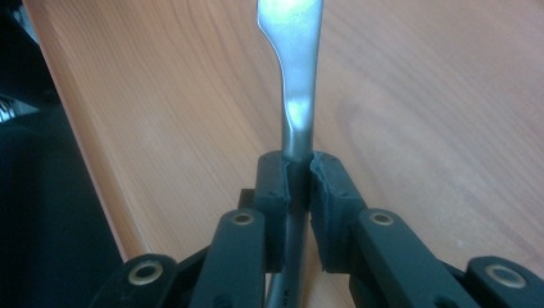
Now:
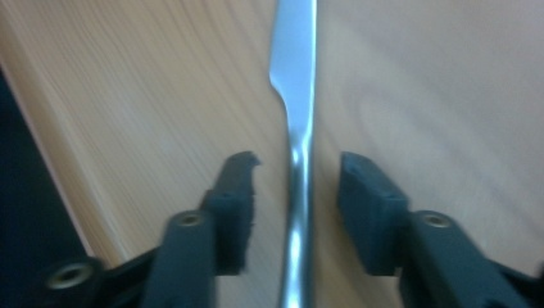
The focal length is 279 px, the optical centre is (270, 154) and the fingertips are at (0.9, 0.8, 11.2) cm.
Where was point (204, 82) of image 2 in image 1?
[218, 104]
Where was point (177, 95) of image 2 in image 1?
[196, 115]
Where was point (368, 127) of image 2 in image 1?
[357, 142]
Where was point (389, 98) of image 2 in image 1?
[374, 117]
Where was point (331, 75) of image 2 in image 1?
[325, 97]
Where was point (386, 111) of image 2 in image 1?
[372, 128]
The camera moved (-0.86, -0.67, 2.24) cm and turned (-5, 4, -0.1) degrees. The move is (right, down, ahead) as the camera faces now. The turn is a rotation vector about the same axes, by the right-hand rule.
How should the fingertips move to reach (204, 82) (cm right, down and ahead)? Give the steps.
Same point in image 1: (218, 104)
Lens distortion: small
Without the rotation = (218, 104) rotated by (5, -4, 0.1) degrees = (196, 77)
Parallax in x = 196 - 204 = -8 px, too small to triangulate
Depth: about 13.9 cm
Right of the camera = (x - centre x) * depth / focal length = (204 - 270) * 13.9 / 279 = -3.3 cm
Down from the camera = (y - centre y) * depth / focal length = (82 - 154) * 13.9 / 279 = -3.6 cm
From the fingertips = (right, down, depth) - fingertips = (-3.3, -3.6, 13.9) - (0.9, 0.8, 11.2) = (-4.2, -4.4, 2.7) cm
Between the fingers? no
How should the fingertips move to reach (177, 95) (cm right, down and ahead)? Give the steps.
Same point in image 1: (196, 115)
Lens distortion: small
Without the rotation = (196, 115) rotated by (5, -4, 0.1) degrees = (173, 89)
Parallax in y = 89 - 95 = -6 px, too small to triangulate
Depth: about 14.1 cm
Right of the camera = (x - centre x) * depth / focal length = (177 - 270) * 14.1 / 279 = -4.7 cm
Down from the camera = (y - centre y) * depth / focal length = (95 - 154) * 14.1 / 279 = -3.0 cm
From the fingertips = (right, down, depth) - fingertips = (-4.7, -3.0, 14.1) - (0.9, 0.8, 11.2) = (-5.6, -3.8, 2.9) cm
Between the fingers? no
